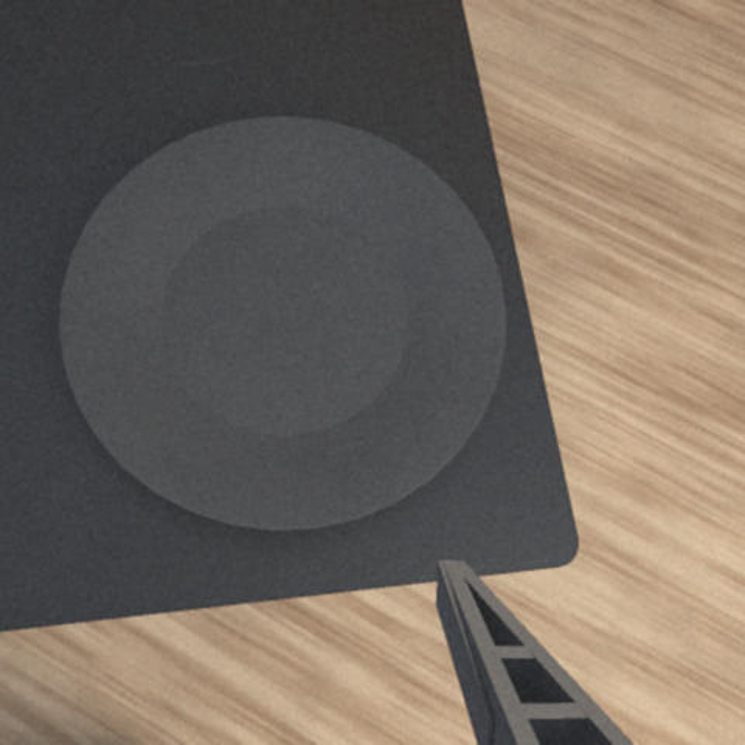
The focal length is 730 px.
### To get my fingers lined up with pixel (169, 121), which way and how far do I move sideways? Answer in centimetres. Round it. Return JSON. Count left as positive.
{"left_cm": 6}

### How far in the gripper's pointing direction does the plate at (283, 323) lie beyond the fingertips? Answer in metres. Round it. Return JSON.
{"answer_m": 0.28}

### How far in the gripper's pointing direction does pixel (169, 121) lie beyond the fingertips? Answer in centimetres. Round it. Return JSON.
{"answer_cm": 36}

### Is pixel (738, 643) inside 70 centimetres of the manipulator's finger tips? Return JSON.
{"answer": true}

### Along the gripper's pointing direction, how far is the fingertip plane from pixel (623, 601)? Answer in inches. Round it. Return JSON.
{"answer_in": 8}

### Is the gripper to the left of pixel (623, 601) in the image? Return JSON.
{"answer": true}

